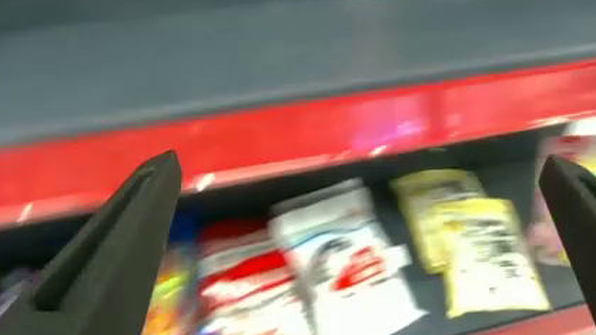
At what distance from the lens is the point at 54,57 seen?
1.126 feet

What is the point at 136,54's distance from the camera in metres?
0.34

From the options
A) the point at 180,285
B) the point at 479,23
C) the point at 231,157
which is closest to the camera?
the point at 231,157

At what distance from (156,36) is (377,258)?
16.32 inches

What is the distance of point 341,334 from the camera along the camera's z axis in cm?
58.6

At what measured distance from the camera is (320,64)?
31.1 centimetres

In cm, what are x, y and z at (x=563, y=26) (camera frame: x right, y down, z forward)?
(19.2, -10.2, 32.9)

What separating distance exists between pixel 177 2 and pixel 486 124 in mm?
271

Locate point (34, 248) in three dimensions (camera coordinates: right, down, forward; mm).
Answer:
(-391, 123, 711)

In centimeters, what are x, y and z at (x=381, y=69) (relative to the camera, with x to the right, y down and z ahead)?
(5.3, -6.2, 30.0)

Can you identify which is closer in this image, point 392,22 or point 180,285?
point 392,22

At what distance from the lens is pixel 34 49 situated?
1.164 ft

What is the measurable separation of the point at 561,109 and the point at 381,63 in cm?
12.6

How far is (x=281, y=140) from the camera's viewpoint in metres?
0.28

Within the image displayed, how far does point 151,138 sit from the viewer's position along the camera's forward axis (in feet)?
0.90

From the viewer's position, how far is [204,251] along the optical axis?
0.70 metres

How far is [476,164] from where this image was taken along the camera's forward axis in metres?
0.81

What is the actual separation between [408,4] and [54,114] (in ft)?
0.87

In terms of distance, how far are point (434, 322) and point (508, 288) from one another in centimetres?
11.5

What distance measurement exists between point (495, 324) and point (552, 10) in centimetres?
42.1

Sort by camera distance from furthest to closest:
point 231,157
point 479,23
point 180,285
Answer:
point 180,285 > point 479,23 > point 231,157

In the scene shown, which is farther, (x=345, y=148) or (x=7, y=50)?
(x=7, y=50)

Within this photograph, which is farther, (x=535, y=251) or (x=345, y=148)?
(x=535, y=251)
